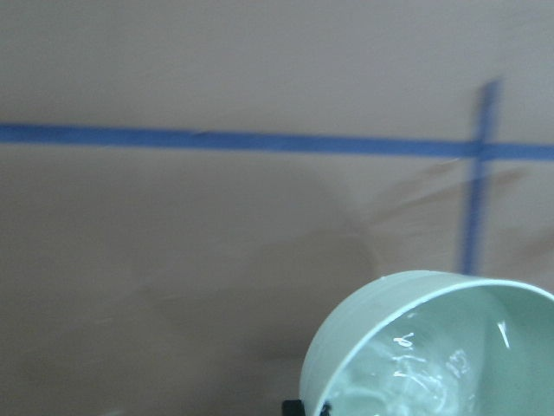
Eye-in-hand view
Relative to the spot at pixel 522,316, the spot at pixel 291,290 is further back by 43 millimetres.
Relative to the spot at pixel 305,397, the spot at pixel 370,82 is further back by 53 millimetres.
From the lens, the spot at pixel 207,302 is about 221 millimetres away.
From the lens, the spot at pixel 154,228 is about 212 millimetres away.
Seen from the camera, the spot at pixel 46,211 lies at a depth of 202 millimetres.
